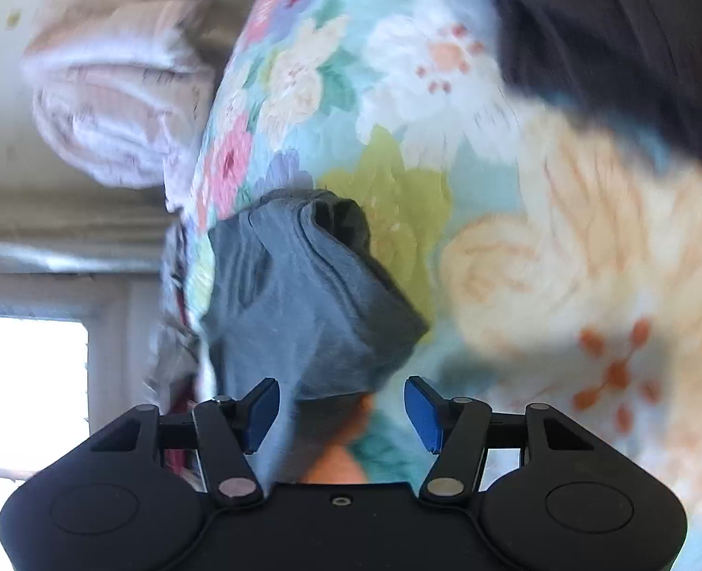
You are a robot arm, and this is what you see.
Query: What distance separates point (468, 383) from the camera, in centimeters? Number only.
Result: 13.4
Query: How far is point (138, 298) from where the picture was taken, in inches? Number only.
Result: 52.6
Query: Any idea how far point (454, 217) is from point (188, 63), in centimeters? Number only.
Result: 76.0
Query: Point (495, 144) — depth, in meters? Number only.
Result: 0.125
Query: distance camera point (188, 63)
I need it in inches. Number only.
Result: 23.5
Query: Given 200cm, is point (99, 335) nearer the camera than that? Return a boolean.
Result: True
